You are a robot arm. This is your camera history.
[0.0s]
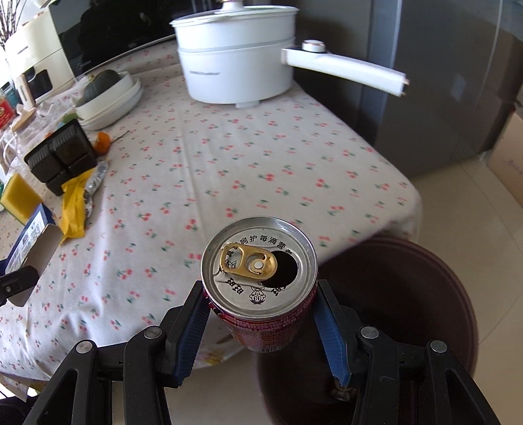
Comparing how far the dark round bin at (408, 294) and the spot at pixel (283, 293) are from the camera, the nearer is the spot at pixel (283, 293).
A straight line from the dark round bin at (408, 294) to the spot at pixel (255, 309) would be 11.9 inches long.
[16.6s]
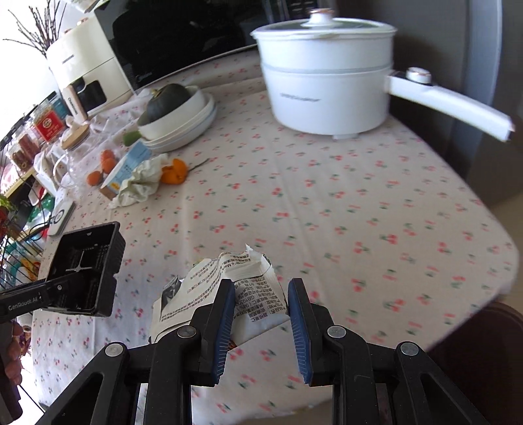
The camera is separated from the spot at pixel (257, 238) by 10.6 inches.
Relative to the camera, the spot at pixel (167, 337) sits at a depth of 2.8 inches.
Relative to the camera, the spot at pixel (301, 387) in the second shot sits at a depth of 6.3 inches.
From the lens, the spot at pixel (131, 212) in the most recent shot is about 14.4 inches away.
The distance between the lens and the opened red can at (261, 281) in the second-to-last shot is 3.6 inches.
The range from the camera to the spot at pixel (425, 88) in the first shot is 14.3 inches.
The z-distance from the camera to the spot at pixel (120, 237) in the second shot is 9.0 inches.
